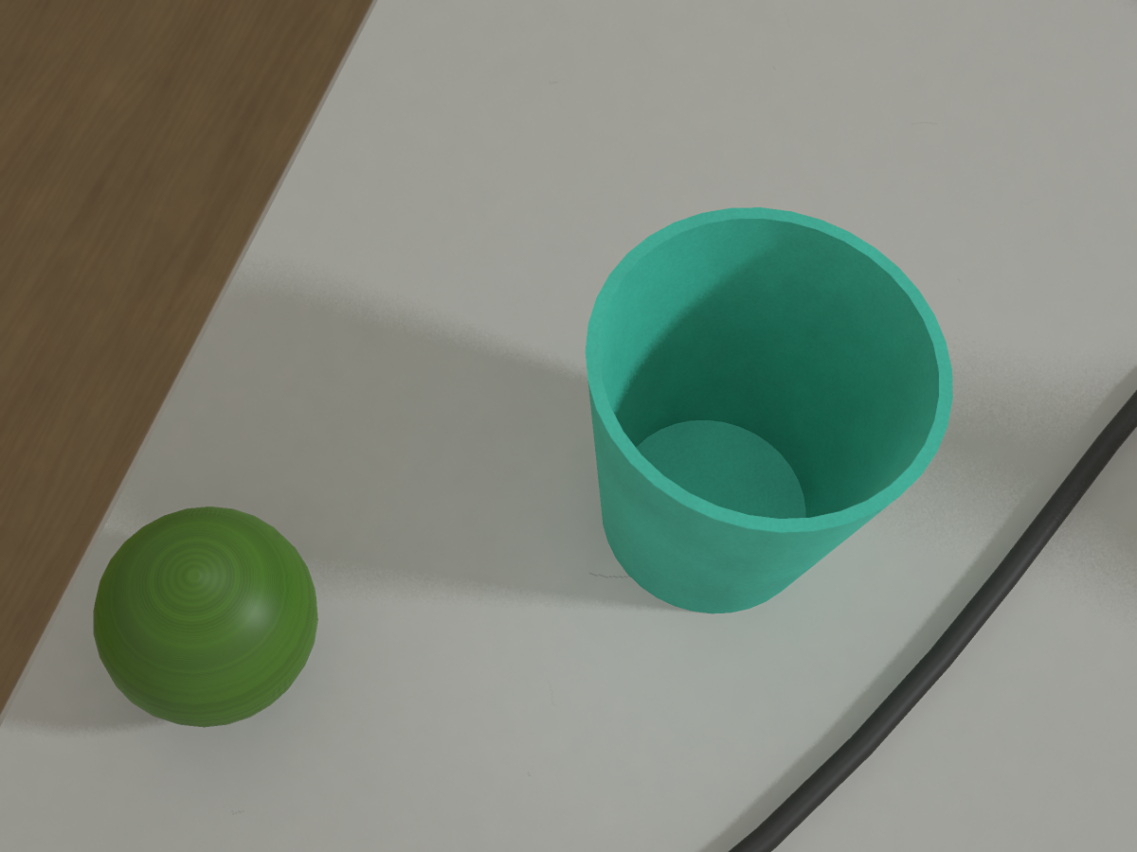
Find out if the cup at <756, 400> is farther than 17 centimeters from the camera
Yes
what depth is the ball at <205, 616> at
Its depth is about 33.0 centimeters.
If I'm looking through this camera, how far away is the point at <353, 579>?
It's roughly 38.7 centimeters from the lens.
Is the distance from the camera to the point at <1067, 655> greater than the distance to the point at <767, 564>?
Yes
Say the depth of the point at <671, 429>.
Its depth is about 40.9 centimeters.
How much is the distance from the cup at <756, 400> to the ball at <205, 616>?
~15.1 centimeters
In the actual world, the point at <883, 474> is how far from the point at <767, 564>?
My estimate is 3.4 centimeters.
